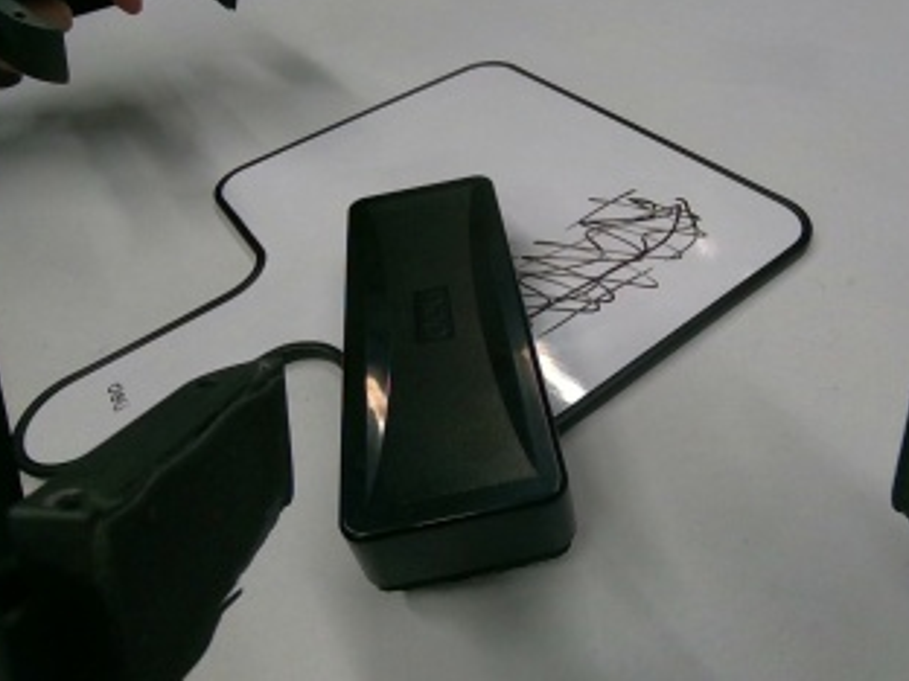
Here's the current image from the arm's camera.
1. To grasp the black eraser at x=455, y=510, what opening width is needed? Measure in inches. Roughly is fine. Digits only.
2
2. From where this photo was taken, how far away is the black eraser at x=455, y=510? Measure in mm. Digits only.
131
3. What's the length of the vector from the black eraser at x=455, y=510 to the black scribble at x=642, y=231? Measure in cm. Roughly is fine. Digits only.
14
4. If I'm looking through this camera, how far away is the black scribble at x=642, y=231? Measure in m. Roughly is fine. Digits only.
0.23
